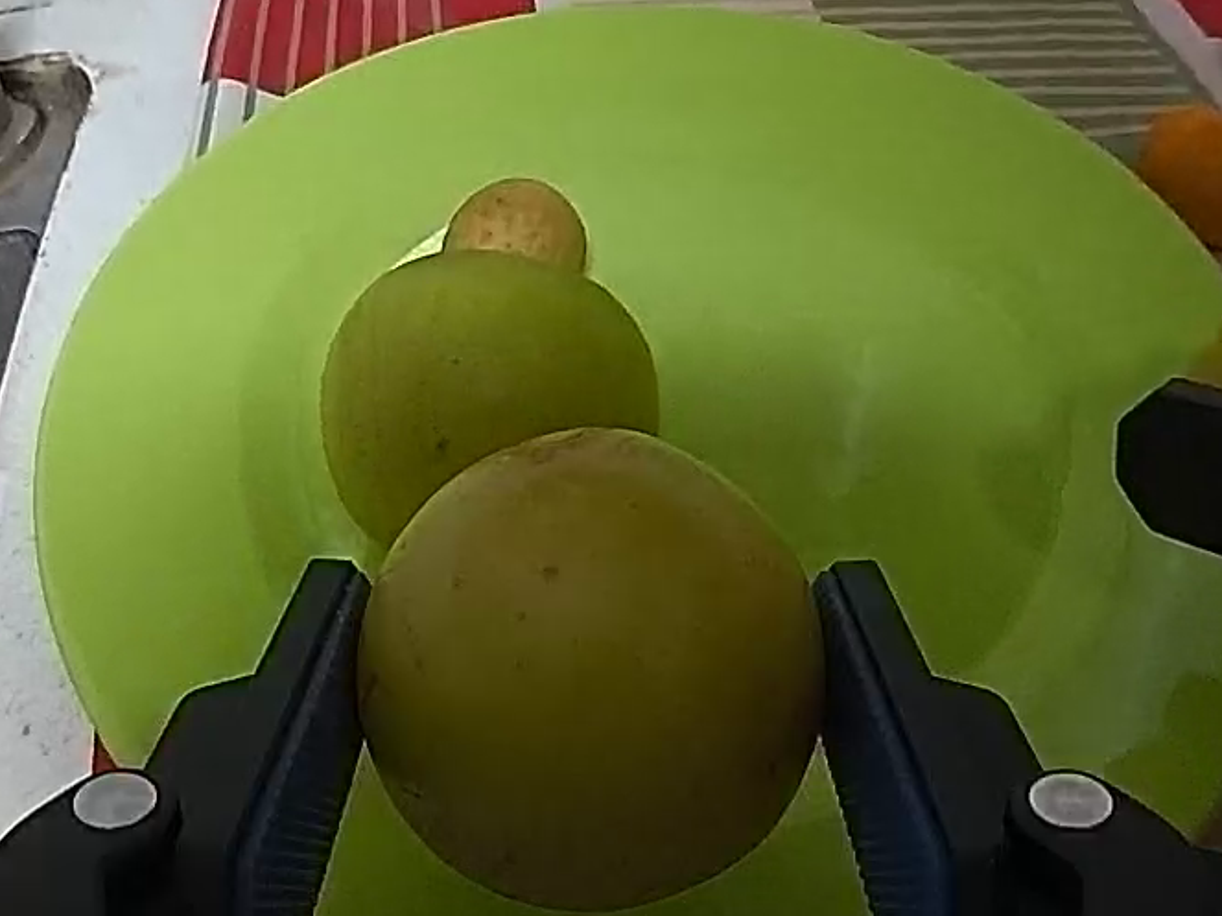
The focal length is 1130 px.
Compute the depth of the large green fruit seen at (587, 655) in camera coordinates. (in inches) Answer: 3.6in, roughly.
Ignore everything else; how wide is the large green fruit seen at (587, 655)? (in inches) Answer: Best guess: 1.7in.
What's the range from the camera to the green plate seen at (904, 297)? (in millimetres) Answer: The camera is 220mm from the green plate seen at (904, 297).
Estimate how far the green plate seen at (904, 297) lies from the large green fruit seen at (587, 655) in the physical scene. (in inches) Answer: Approximately 5.7in.
